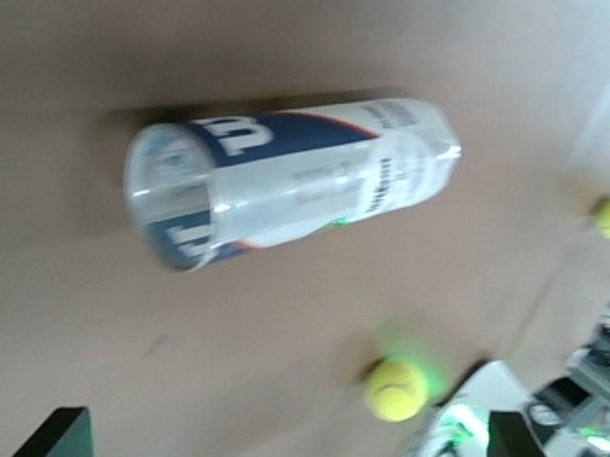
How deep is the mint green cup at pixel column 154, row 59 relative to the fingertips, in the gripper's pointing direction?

There isn't a mint green cup in this view.

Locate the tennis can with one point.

column 290, row 179

